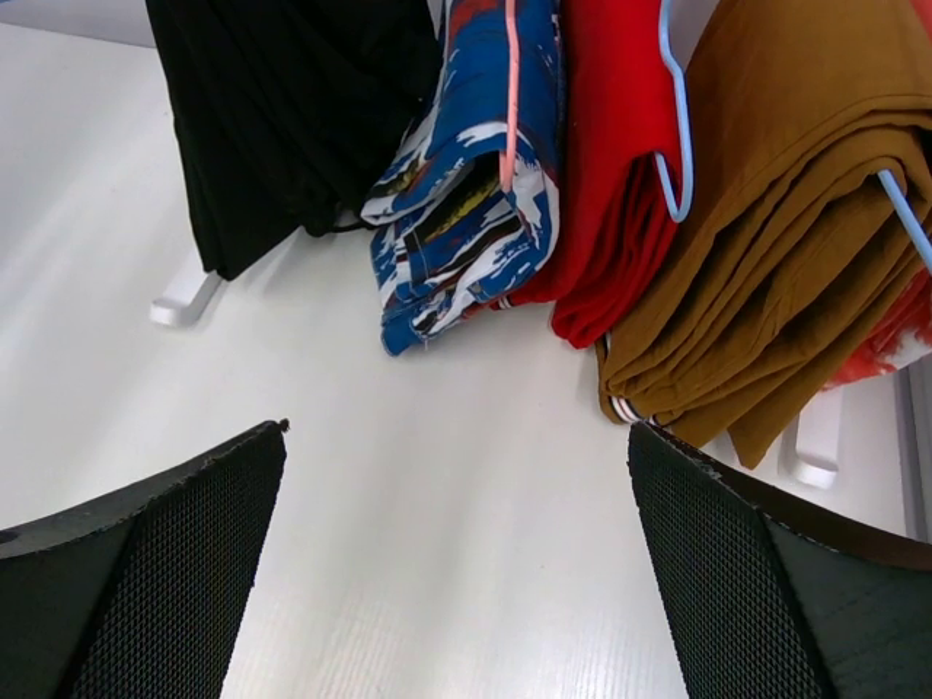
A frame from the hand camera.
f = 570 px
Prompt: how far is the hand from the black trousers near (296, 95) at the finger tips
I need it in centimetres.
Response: approx. 31.0 centimeters

